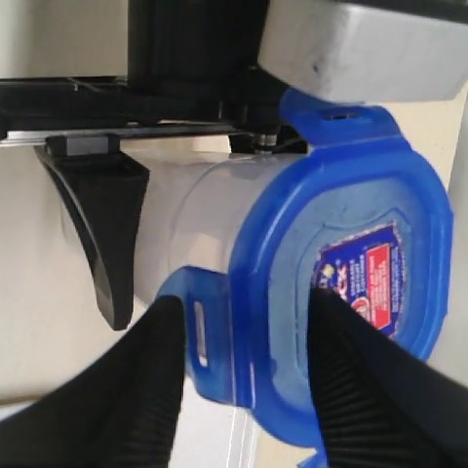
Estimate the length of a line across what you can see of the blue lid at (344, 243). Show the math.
Real size ≈ 8.3 cm
Opposite edges: (241, 406), (408, 144)
Apparent size = sqrt((408 - 241)^2 + (406 - 144)^2) = 311 px
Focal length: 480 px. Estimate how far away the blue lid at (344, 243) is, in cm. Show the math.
Depth = focal length * real size / apparent size = 480 * 8.3 / 311 = 12.8 cm
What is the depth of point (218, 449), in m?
0.316
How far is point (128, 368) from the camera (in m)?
0.080
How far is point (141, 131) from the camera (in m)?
0.147
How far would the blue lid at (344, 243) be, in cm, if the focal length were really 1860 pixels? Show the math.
Depth = focal length * real size / apparent size = 1860 * 8.3 / 311 = 49.6 cm
